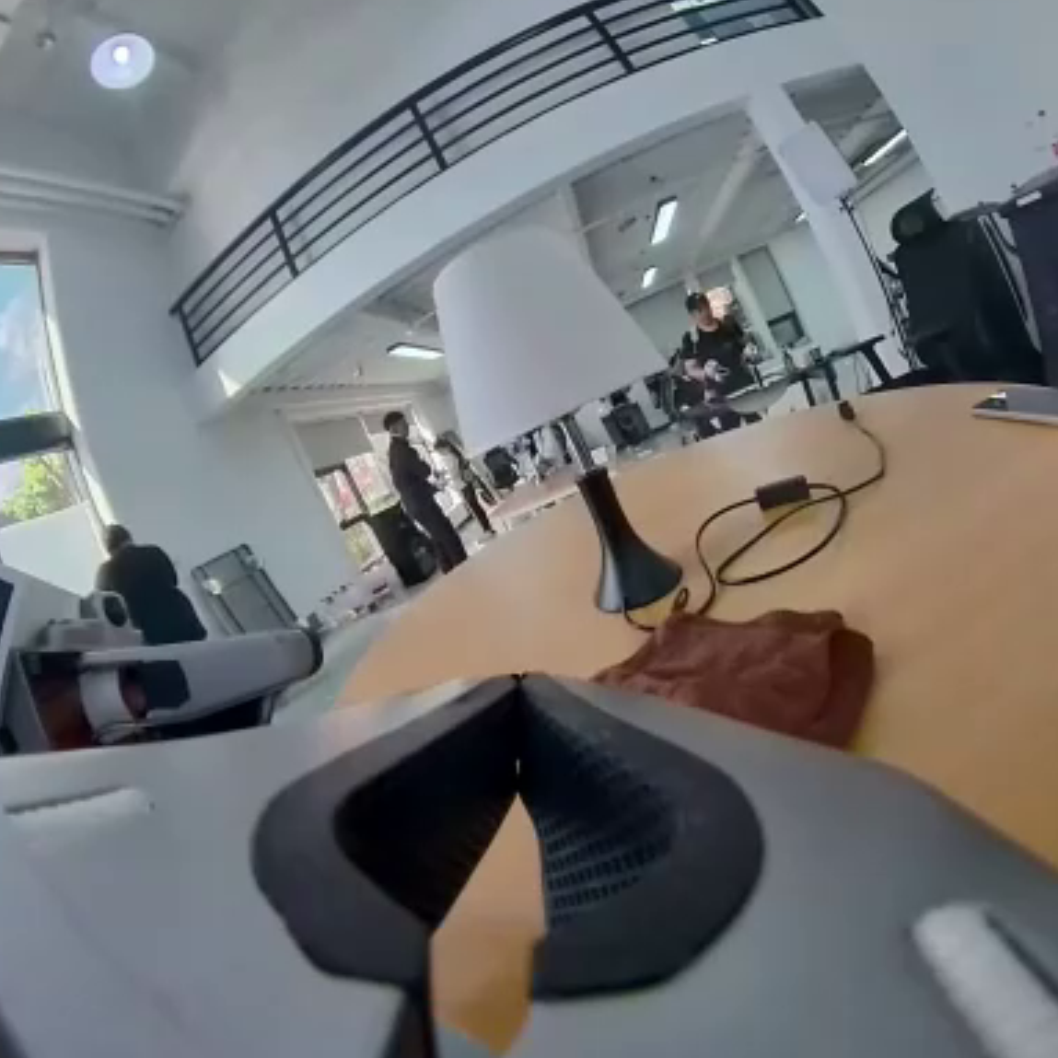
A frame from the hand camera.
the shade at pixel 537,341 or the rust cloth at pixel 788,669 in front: rust cloth
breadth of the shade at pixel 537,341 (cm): 14.8
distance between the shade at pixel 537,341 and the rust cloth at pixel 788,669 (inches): 10.9
